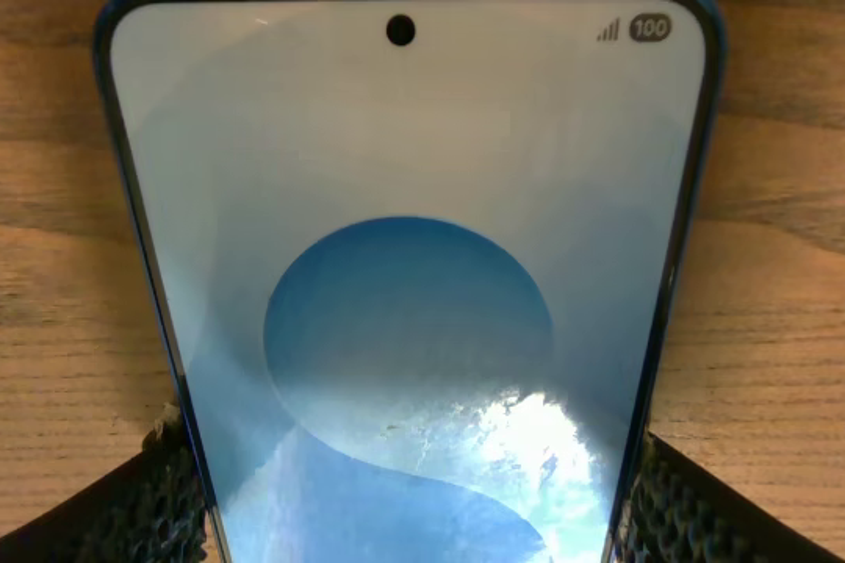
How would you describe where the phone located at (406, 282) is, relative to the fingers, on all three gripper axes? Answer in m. left by 0.001, up by 0.040 and back by 0.006
